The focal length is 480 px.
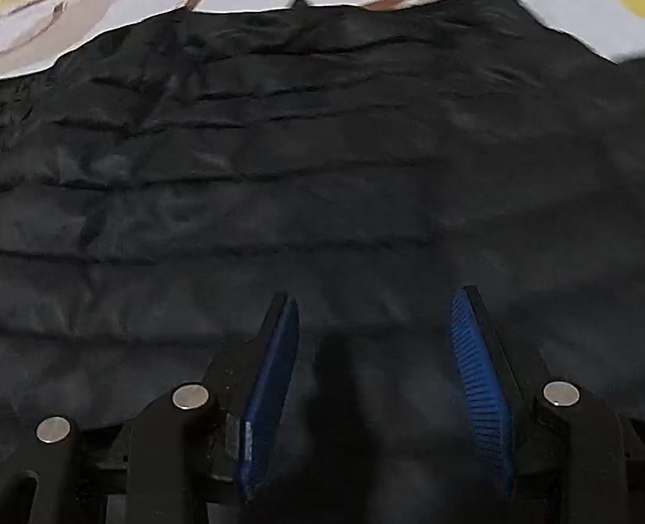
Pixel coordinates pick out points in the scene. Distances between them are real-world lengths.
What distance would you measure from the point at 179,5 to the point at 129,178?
0.33 meters

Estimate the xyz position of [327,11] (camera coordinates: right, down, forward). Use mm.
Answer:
(0, -150, 263)

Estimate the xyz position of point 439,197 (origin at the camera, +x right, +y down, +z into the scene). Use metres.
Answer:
(0.046, -0.025, 0.183)

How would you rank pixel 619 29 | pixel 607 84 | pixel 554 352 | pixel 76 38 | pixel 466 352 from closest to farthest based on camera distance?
pixel 466 352 → pixel 554 352 → pixel 607 84 → pixel 619 29 → pixel 76 38

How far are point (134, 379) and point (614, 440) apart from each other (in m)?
0.15

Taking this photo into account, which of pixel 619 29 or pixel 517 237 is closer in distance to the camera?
pixel 517 237

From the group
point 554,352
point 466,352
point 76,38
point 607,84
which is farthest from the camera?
point 76,38

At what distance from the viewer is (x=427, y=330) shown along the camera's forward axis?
15.6cm

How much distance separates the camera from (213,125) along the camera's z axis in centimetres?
22.1

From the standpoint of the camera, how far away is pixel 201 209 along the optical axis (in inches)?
7.62

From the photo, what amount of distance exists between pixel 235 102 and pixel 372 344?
0.468 ft

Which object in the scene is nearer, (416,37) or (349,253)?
(349,253)

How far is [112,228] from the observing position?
19.4cm

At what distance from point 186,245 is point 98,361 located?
0.06 m

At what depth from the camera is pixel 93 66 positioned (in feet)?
0.81

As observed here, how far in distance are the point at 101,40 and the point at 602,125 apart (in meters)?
0.29

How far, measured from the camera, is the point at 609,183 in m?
0.17

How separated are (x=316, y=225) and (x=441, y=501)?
0.11 metres

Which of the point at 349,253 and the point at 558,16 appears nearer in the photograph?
the point at 349,253

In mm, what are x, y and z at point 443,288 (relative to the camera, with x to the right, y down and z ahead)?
(41, 10, 162)

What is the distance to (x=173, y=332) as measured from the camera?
166 mm

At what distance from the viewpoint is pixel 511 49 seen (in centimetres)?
22.7

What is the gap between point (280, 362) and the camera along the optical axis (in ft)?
0.33
